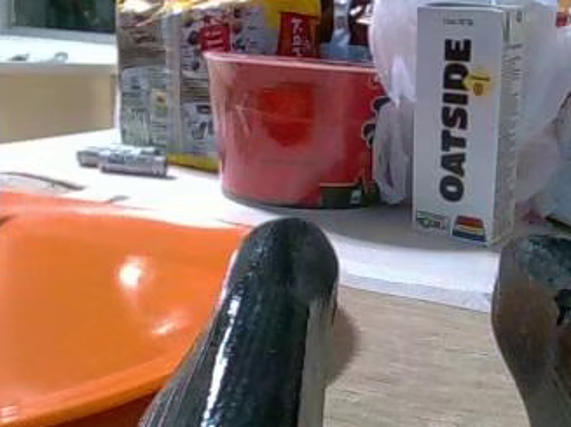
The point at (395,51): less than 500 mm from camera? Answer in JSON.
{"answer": true}

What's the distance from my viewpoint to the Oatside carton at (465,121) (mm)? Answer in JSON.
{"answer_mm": 340}

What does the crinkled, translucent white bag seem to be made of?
Thin plastic

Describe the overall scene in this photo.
Two dark gripper fingers reach over a light wood-look surface, with a shiny orange object at the left. Behind them, a red tub, a white carton, a colourful package and a translucent white bag stand on a white surface. A small silvery item lies near the package.

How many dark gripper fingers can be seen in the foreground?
There are two dark gripper fingers.

